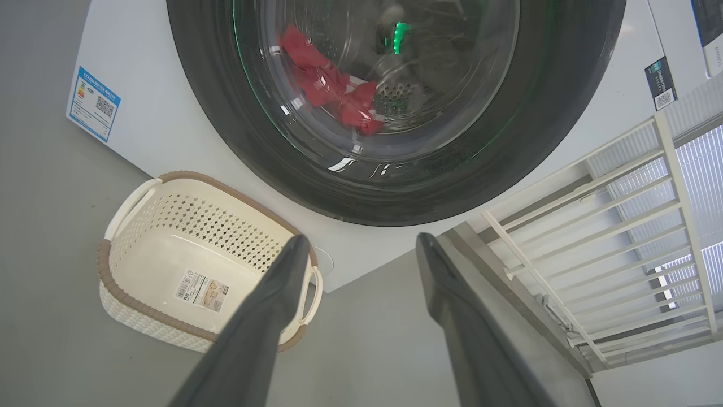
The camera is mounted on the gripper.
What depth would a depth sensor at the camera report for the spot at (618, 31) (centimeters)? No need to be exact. approx. 24 cm
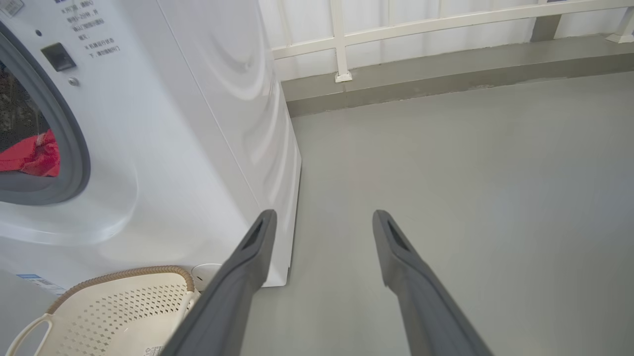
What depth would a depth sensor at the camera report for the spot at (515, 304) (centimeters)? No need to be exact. approx. 38 cm
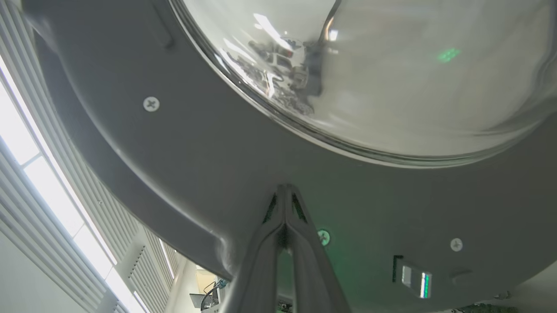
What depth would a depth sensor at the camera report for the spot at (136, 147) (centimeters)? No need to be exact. approx. 11 cm
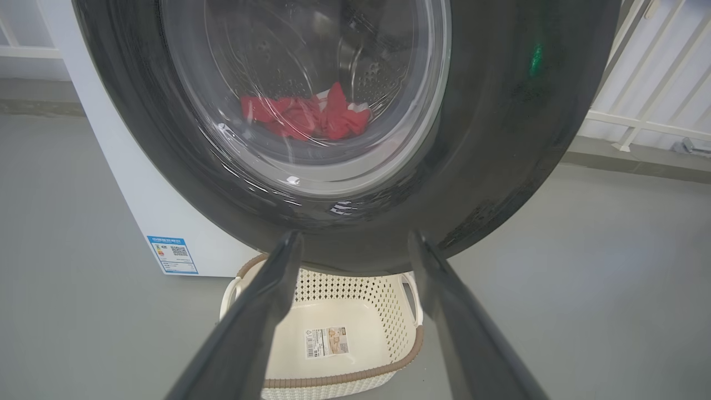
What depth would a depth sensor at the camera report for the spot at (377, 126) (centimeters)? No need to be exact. approx. 40 cm
